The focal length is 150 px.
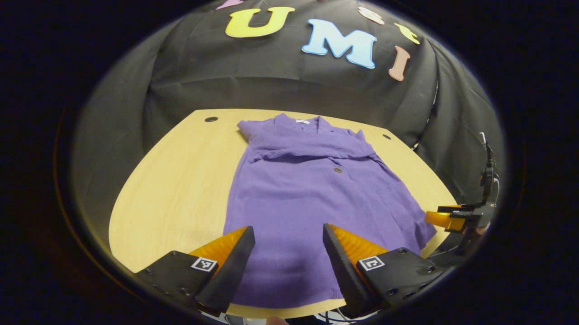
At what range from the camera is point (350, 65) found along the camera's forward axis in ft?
1.672

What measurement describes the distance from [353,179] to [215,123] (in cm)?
52.6

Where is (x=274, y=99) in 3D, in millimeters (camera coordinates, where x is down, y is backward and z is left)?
(-380, -660, 74)

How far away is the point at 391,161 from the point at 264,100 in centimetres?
66.1

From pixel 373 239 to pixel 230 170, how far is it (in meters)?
0.346

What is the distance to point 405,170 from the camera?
0.422 metres

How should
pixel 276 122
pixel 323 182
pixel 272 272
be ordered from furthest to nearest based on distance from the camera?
pixel 276 122
pixel 323 182
pixel 272 272

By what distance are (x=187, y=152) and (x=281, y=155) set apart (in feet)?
0.888

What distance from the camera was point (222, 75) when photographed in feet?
1.744

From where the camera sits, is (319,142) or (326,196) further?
(319,142)

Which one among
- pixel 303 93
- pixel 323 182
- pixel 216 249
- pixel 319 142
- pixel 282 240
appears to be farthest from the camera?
pixel 303 93

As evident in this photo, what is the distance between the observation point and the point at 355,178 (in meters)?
0.335

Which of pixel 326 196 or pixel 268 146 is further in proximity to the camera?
pixel 268 146

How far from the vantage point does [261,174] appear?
0.307m

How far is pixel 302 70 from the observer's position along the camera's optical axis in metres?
0.546

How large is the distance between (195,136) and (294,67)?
0.555 meters

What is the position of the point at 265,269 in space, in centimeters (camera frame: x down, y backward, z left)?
(16.9, -15.5, 3.4)

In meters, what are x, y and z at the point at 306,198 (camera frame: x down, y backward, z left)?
(0.072, -0.272, -0.034)

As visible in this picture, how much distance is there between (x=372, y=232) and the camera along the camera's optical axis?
216 millimetres

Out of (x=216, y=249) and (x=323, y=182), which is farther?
(x=323, y=182)

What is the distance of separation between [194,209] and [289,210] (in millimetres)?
179

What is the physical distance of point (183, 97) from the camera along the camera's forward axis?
1.885ft

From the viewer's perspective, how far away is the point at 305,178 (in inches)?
12.29
